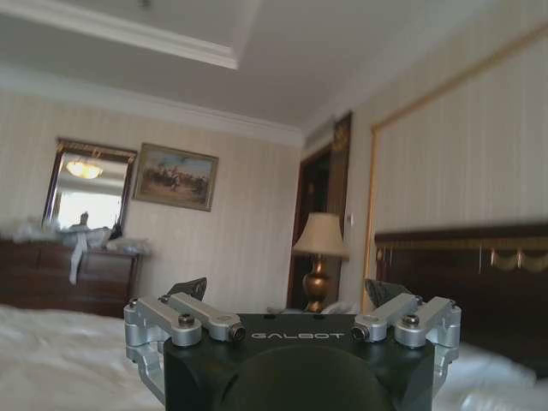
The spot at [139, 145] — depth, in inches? 137.6 inches
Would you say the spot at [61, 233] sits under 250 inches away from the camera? yes
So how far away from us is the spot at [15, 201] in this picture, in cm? 311.6 centimetres
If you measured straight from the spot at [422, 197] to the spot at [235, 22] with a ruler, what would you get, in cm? 181.2 centimetres
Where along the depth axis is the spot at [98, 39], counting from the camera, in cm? 261.4 centimetres
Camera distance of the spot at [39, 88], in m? 3.287 metres
